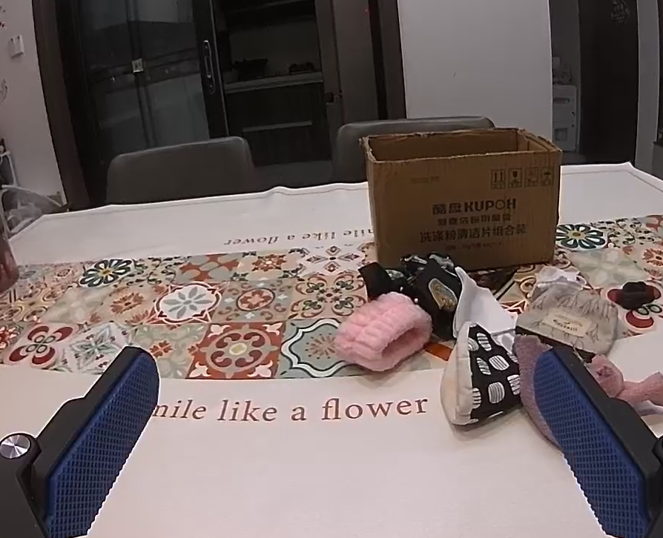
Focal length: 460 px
Between the spot at (383, 402) and the spot at (165, 217), the object deeper in the scene is the spot at (165, 217).
Relative to the camera, the tablecloth at (277, 496) sits at a depth of thirty-one centimetres.
The z-distance from the camera to the spot at (377, 0) is one hundred forty-three centimetres.
